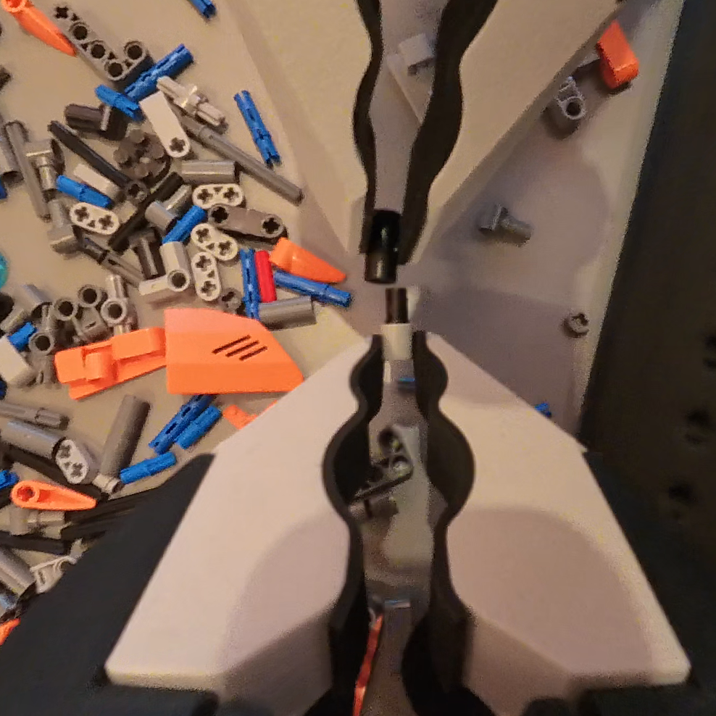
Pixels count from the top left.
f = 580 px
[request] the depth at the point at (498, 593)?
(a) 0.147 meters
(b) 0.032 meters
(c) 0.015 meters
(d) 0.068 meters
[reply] (d) 0.068 meters
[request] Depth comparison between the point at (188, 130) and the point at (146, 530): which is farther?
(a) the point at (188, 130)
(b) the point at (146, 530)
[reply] (a) the point at (188, 130)
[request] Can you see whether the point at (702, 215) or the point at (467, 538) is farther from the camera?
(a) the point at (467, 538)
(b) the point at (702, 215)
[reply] (b) the point at (702, 215)
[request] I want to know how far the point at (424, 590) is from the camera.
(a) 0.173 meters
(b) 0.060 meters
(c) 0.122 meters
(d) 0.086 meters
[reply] (a) 0.173 meters
